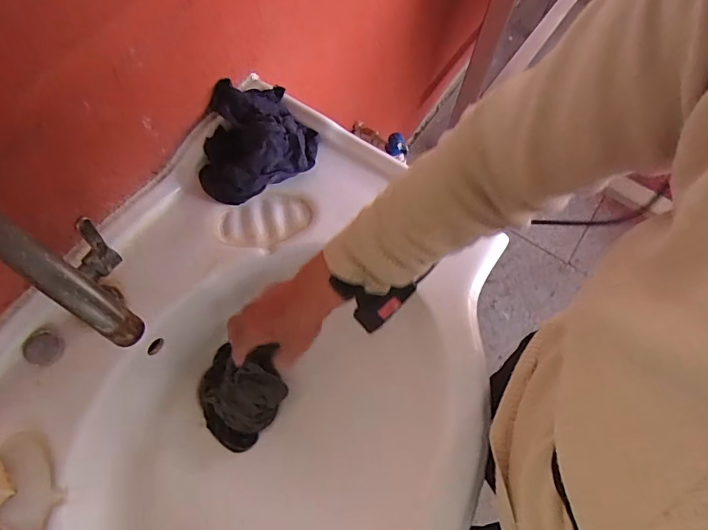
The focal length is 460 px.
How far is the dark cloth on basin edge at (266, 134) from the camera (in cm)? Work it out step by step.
Opposite edges: (228, 78), (228, 204)
True span: about 15.7 cm
Apparent span = 204 - 78 = 126 px
Depth = focal length * true span / apparent span = 460 * 15.7 / 126 = 57.3 cm
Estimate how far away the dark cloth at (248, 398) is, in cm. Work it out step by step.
Opposite edges: (230, 344), (231, 451)
True span: about 13.5 cm
Apparent span = sqrt((231 - 230)^2 + (451 - 344)^2) = 107 px
Depth = focal length * true span / apparent span = 460 * 13.5 / 107 = 58.0 cm
